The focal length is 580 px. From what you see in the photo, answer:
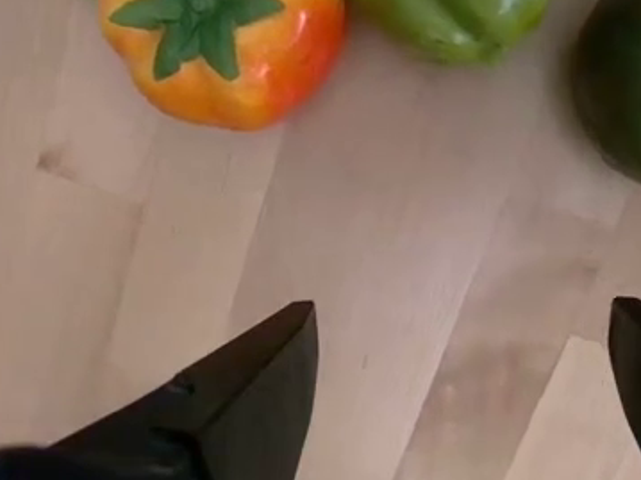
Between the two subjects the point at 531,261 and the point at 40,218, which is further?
the point at 40,218

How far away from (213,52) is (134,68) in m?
0.029

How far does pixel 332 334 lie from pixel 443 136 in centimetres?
9.7

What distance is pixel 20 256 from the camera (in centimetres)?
27.0

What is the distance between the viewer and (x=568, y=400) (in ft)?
0.806

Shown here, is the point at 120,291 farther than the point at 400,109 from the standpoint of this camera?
Yes

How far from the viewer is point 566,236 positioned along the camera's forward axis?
0.231 meters

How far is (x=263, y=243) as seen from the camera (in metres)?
0.252

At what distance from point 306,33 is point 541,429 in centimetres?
19.3

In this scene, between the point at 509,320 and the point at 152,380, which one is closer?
the point at 509,320

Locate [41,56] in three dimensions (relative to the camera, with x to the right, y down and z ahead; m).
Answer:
(-0.110, -0.074, 0.250)

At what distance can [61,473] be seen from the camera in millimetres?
46

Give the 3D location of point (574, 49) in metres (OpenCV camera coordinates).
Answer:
(0.098, -0.074, 0.215)

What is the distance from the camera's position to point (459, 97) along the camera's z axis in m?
0.226

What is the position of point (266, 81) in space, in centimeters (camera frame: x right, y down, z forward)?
(-1.6, -4.9, 18.3)

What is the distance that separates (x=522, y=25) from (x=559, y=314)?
0.123 m

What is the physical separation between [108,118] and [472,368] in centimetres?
18.5

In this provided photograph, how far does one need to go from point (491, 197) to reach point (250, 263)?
10.5cm

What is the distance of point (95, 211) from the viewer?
26.1 cm

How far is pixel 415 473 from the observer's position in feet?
0.867

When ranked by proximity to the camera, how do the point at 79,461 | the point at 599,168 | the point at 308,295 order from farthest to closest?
the point at 308,295
the point at 599,168
the point at 79,461

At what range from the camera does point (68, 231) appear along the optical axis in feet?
0.867

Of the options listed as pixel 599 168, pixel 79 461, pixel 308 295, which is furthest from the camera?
pixel 308 295
